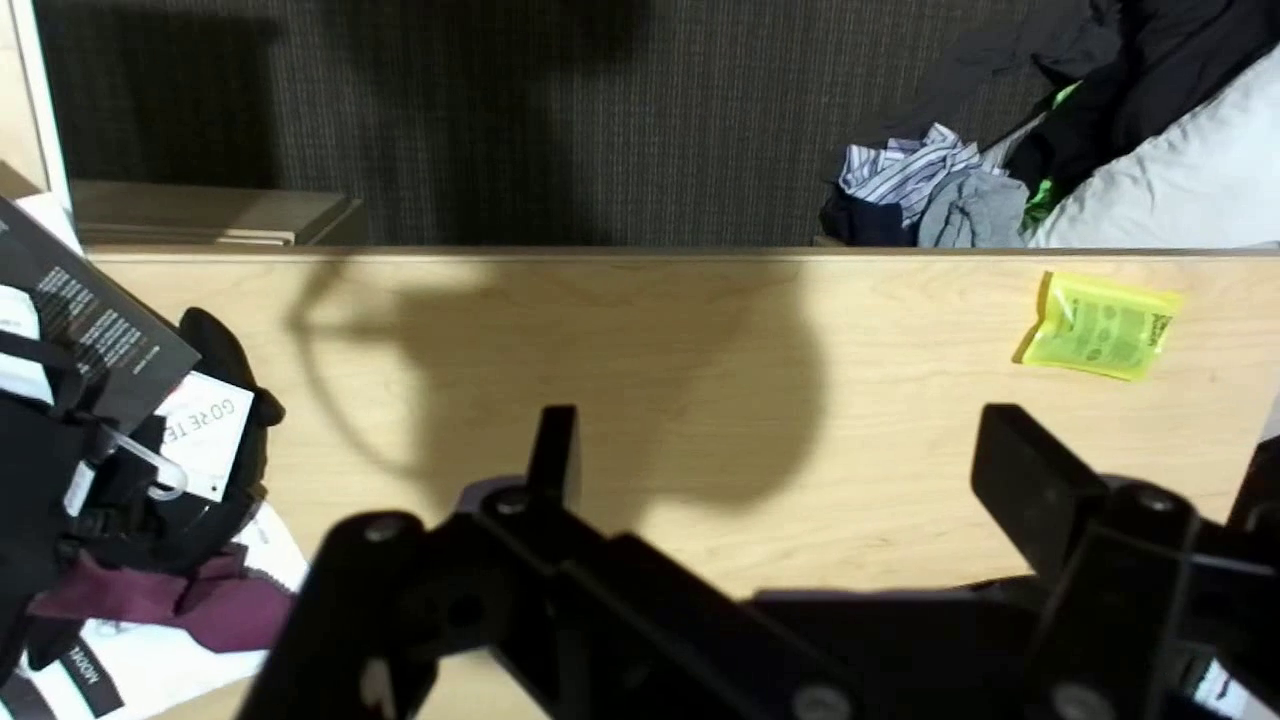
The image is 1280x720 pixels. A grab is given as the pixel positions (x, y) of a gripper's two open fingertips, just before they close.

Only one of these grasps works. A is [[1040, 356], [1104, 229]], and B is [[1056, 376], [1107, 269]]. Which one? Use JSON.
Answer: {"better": "B", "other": "slips"}

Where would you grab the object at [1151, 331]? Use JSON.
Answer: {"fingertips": [[1069, 381], [1123, 268]]}

